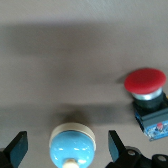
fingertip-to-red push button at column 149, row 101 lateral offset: 8 cm to the right
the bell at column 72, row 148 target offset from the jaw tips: 1 cm to the right; 2 cm down; 0 cm back
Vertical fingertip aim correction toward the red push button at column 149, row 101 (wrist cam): Up
